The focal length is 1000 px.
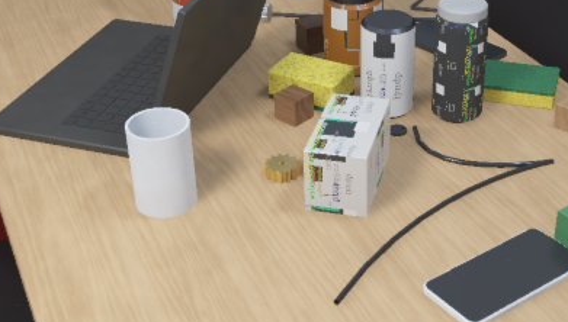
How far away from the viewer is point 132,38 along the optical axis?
4.687 ft

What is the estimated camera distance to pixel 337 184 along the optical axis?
1050 millimetres

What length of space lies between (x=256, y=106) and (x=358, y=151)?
0.894 ft

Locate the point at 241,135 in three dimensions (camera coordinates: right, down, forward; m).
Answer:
(-0.051, -0.031, 1.216)

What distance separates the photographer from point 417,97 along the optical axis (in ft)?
4.194

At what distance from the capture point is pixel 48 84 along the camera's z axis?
1318 millimetres

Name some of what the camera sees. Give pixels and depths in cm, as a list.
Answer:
- sponge [520, 84]: 124.7 cm
- box [347, 155]: 102.7 cm

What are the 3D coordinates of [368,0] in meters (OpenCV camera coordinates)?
(0.108, -0.205, 1.275)

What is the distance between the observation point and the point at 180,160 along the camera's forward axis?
41.33 inches

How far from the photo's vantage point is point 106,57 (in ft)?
4.530

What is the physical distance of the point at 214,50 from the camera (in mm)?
1234

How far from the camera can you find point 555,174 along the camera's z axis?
3.666 feet

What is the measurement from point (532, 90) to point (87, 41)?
0.621 metres
